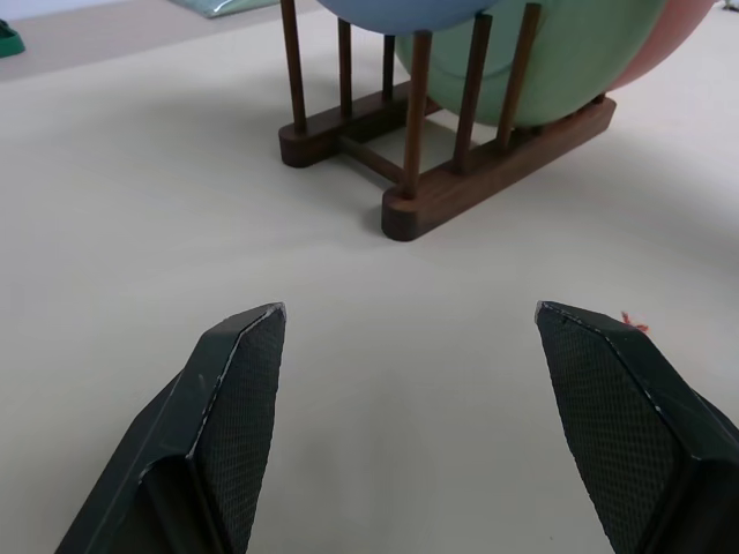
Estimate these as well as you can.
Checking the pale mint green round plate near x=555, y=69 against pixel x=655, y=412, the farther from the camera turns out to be the pale mint green round plate near x=555, y=69.
